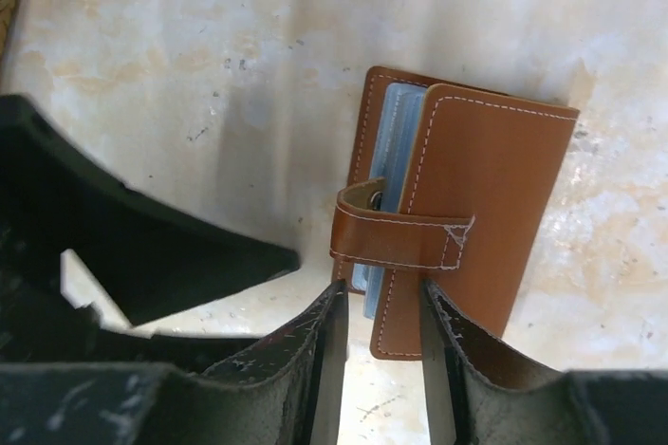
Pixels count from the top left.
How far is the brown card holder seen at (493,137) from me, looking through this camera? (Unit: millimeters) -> 142
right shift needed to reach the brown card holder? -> Yep.
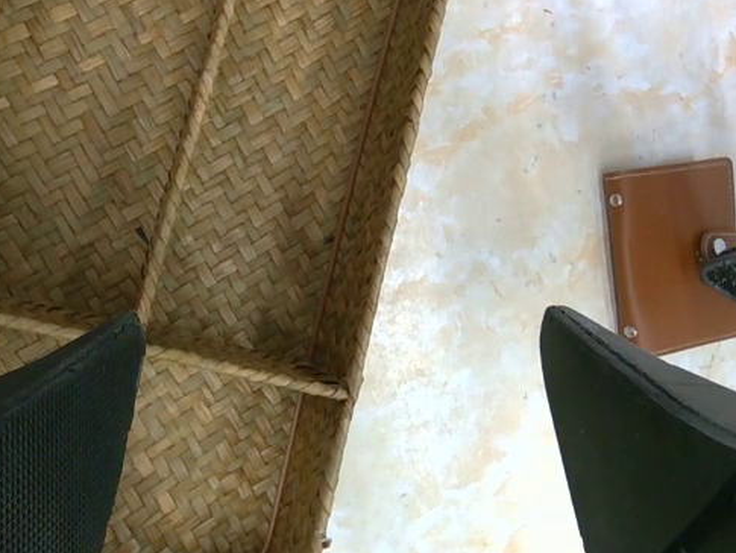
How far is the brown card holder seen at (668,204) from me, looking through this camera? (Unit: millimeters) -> 361
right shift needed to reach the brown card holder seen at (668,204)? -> Yep.
